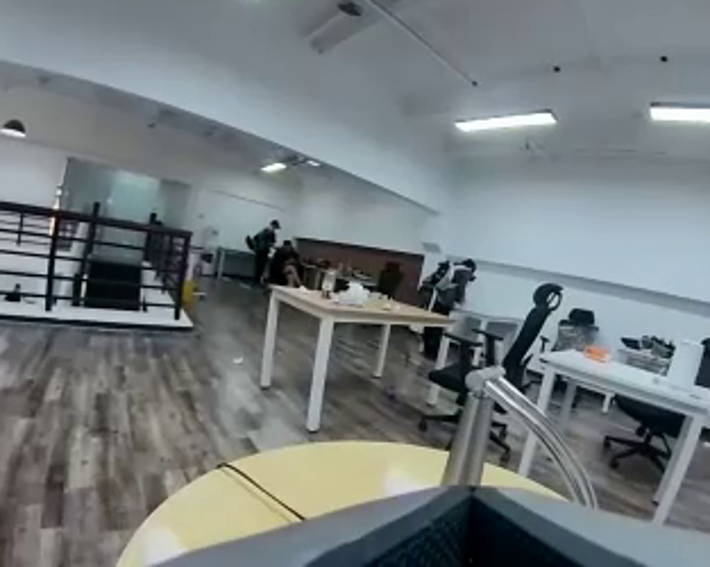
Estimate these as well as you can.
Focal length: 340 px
Say how far the desk lamp at (470, 425) is from the spot at pixel (252, 416). Use m.
=> 2.16
Camera-to-desk lamp at (470, 425) range, in m?
=> 0.22
how far the spot at pixel (511, 55) from the spot at pixel (218, 495)
Use m.
=> 4.10
how far the spot at pixel (382, 51) from the spot at pixel (686, 87)
Use m.
=> 3.29
I'd like the distance from the camera to the spot at pixel (686, 87). Use m.
=> 2.02
Report the depth value at the spot at pixel (511, 55). Use m.
=> 3.00
